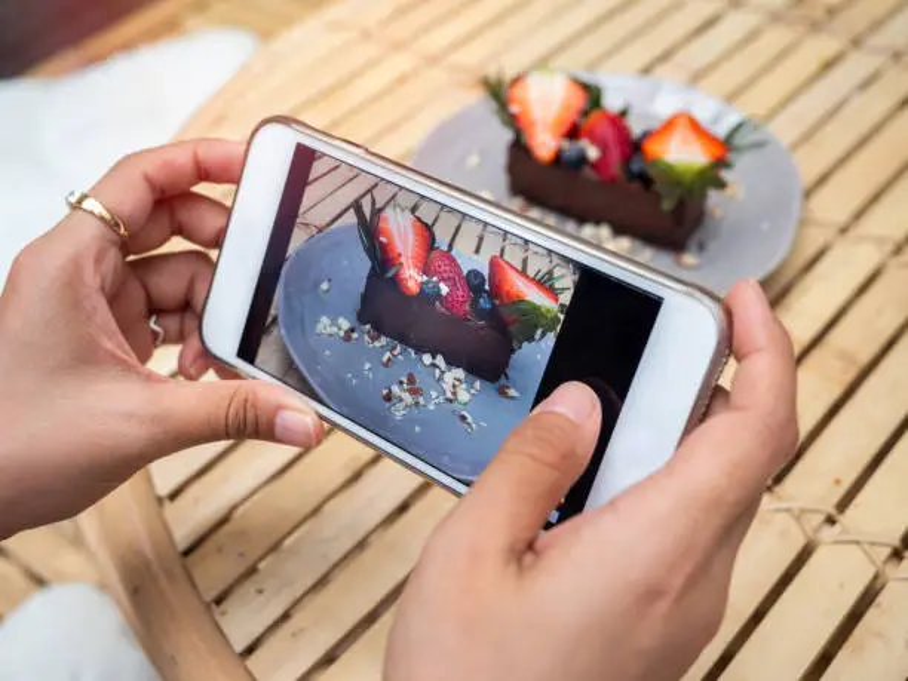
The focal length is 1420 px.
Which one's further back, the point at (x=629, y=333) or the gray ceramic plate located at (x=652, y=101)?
The gray ceramic plate located at (x=652, y=101).
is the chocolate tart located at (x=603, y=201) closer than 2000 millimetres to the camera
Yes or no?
Yes.
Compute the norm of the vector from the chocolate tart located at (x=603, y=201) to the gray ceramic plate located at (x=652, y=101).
~81 millimetres.
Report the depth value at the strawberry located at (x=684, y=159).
~803 millimetres.
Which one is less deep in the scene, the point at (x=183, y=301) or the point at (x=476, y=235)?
The point at (x=476, y=235).
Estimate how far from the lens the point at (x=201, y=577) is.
~699 millimetres.
